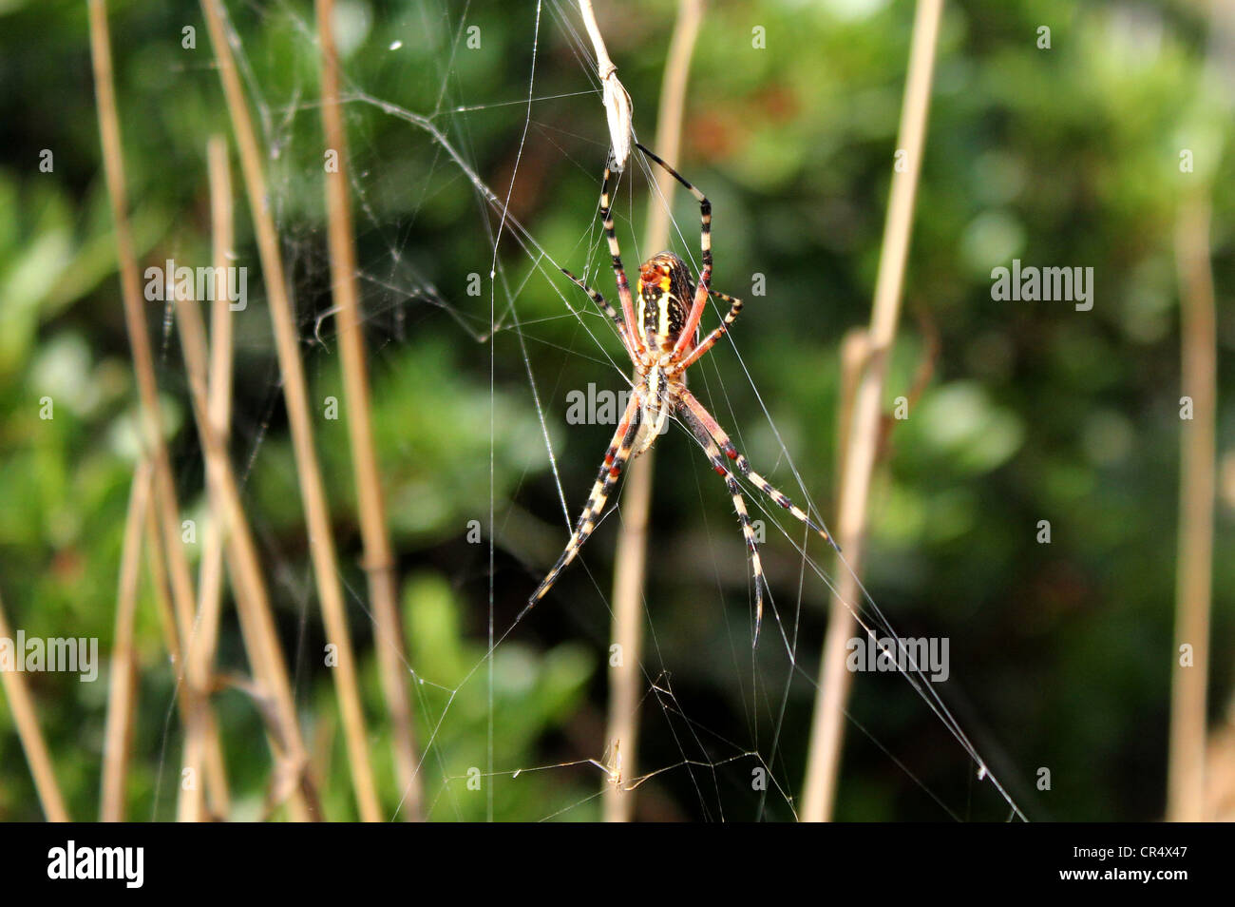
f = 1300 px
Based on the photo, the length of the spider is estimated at 0.053 m.
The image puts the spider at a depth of 0.139 m.
